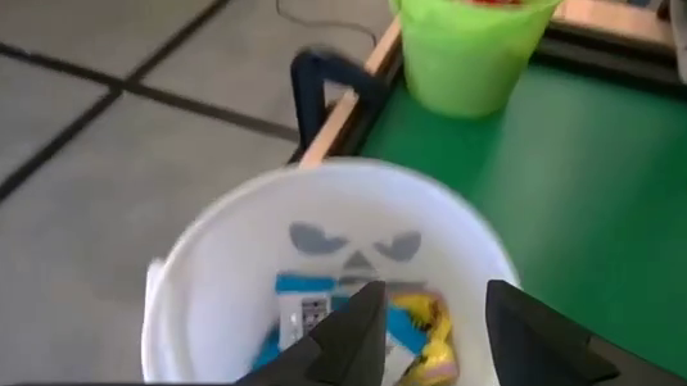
1. If you want to line up with the lime green bucket seen at (470, 40), is it a left or a right move?
right
2. Does the TCP fall short of the white bucket seen at (358, 198) after 6 cm along its heading? Yes or no?
yes
3. How much farther forward along the approach axis is the lime green bucket seen at (470, 40) than the fingertips?
25.3 cm
4. The white bucket seen at (358, 198) right of the gripper? Yes or no?
no
